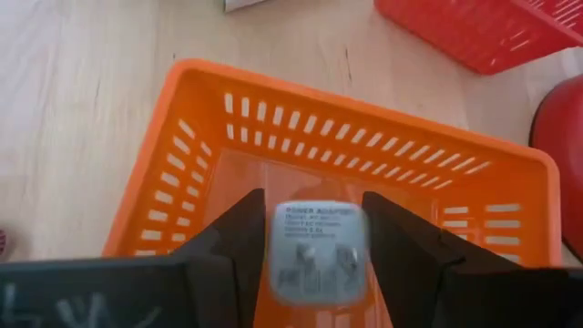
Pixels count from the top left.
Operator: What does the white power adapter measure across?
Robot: 1.3in
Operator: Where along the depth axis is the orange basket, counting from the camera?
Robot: 4.8in
